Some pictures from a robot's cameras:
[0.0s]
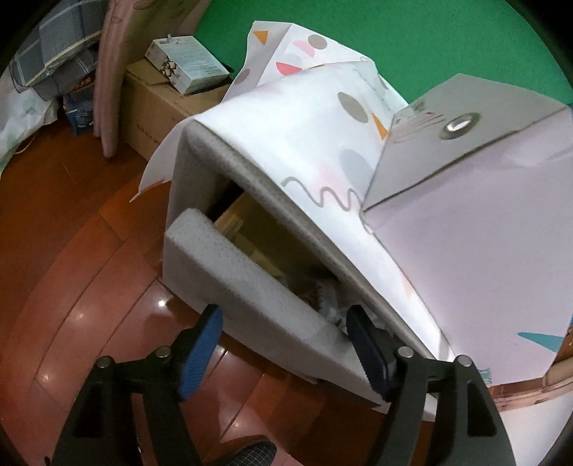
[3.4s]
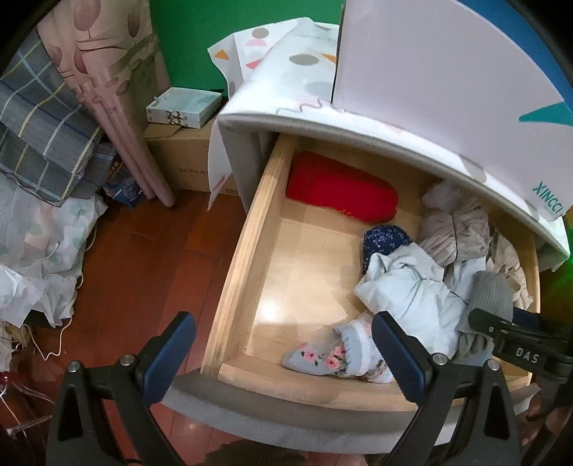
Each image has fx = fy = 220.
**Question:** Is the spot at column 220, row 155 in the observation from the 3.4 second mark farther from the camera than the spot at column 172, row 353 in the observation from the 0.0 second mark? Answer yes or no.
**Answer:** yes

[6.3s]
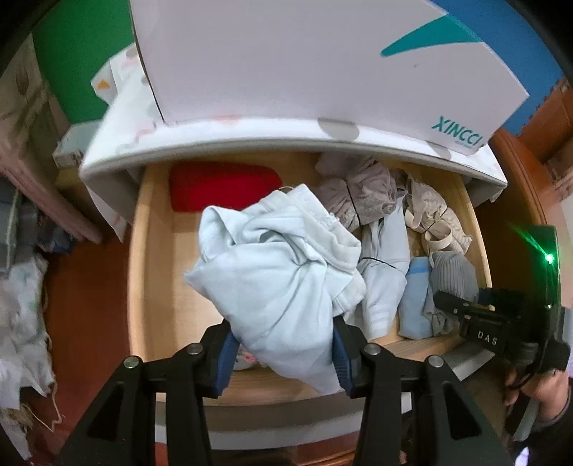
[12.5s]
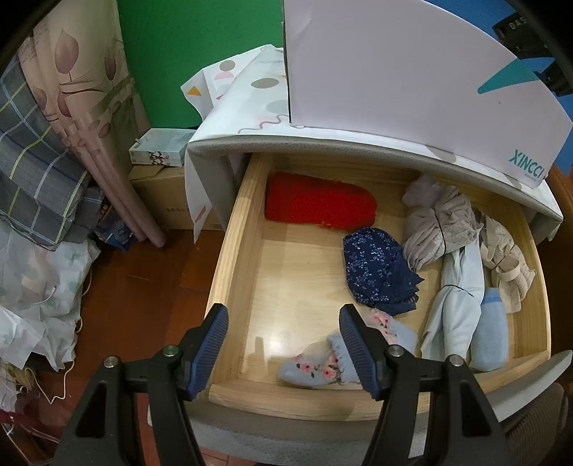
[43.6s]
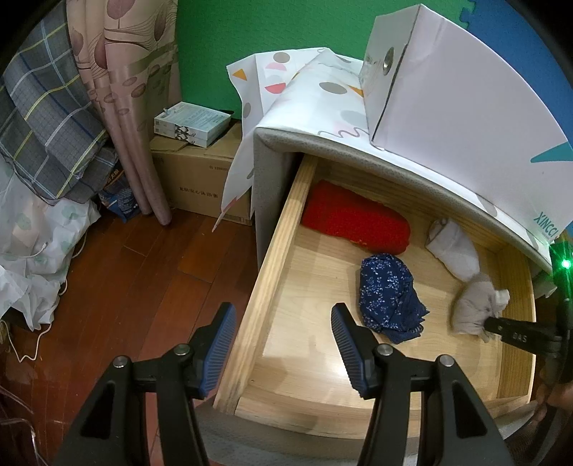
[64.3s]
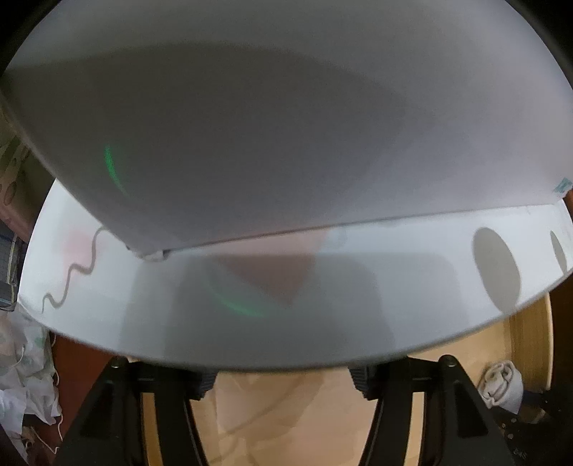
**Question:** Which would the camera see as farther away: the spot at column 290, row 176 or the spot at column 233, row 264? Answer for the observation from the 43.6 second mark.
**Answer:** the spot at column 233, row 264

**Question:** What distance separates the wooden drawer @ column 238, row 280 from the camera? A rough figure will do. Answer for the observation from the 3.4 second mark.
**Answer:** 182 millimetres

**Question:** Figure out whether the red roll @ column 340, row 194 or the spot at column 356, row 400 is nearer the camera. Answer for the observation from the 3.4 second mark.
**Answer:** the spot at column 356, row 400

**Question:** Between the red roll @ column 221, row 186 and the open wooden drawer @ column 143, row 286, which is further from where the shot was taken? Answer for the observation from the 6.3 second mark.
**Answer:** the red roll

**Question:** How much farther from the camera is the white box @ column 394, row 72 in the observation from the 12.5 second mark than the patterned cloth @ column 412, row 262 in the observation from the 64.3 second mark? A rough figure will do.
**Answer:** 55 millimetres

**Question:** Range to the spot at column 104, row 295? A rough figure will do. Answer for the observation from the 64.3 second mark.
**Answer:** 48 millimetres

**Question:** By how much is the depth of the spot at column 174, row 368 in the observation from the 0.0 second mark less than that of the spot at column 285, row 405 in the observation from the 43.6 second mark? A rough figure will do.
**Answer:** 67 millimetres

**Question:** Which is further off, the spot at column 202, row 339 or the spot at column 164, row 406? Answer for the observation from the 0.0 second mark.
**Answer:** the spot at column 202, row 339

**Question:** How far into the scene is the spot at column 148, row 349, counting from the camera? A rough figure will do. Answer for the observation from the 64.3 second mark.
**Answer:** 44 millimetres

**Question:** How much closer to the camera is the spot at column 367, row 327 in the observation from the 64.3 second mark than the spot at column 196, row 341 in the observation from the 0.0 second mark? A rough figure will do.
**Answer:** 36 millimetres

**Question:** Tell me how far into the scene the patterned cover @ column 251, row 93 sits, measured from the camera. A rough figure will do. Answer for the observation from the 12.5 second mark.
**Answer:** 202 millimetres

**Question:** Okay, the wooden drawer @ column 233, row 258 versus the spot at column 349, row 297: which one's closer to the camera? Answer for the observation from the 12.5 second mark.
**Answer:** the wooden drawer @ column 233, row 258

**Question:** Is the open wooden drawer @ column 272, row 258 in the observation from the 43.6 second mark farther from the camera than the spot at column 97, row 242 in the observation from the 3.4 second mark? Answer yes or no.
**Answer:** no

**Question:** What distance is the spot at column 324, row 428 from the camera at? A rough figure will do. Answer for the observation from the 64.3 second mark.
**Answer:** 144 millimetres

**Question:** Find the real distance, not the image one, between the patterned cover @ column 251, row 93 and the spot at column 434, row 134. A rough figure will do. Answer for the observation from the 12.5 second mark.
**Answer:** 193 millimetres

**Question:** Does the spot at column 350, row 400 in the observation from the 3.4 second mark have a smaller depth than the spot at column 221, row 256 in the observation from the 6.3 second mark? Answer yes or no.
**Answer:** no

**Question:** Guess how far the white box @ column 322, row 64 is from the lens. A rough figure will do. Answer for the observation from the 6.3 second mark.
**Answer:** 99 millimetres

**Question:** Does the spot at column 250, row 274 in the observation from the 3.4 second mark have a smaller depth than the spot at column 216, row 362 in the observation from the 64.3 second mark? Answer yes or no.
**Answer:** no

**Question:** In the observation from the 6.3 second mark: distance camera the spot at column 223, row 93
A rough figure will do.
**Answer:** 113 millimetres

